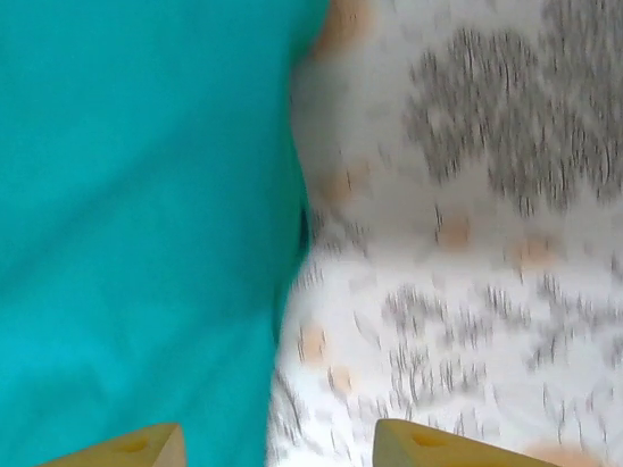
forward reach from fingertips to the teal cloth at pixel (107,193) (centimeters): 11.4
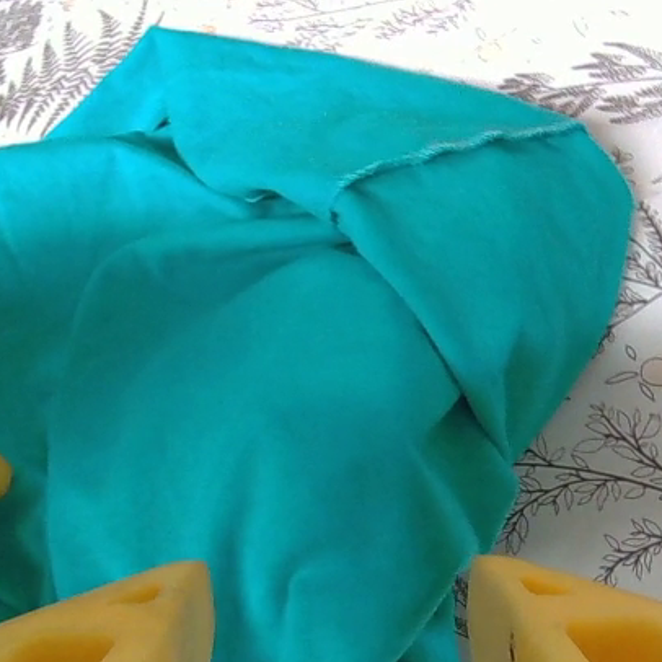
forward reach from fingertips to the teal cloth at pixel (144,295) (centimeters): 13.0
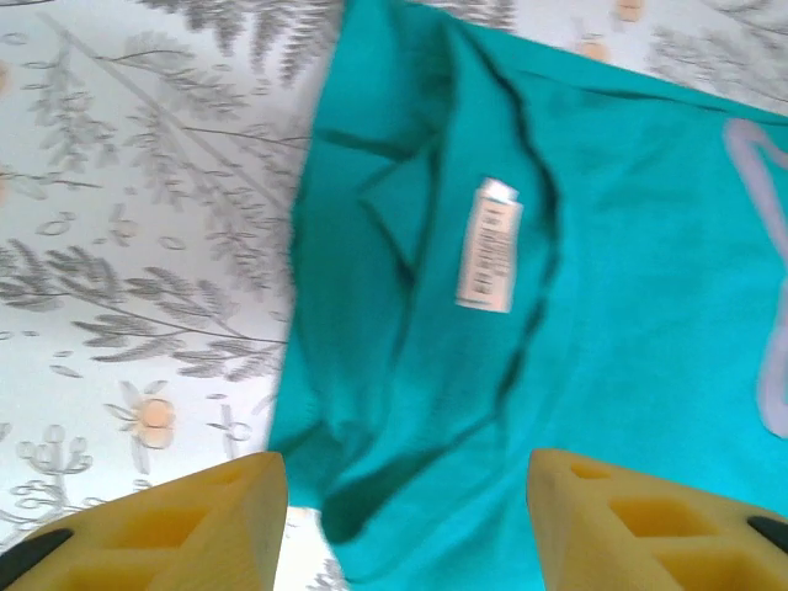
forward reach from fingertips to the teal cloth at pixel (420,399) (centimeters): 6.2
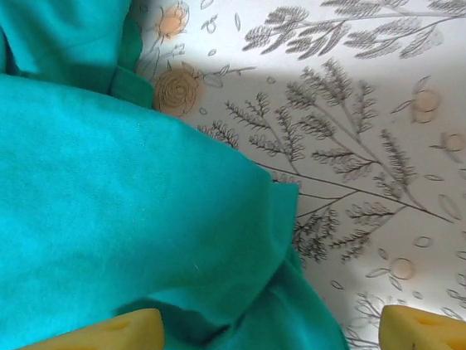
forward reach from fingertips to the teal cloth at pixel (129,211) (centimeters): 2.8
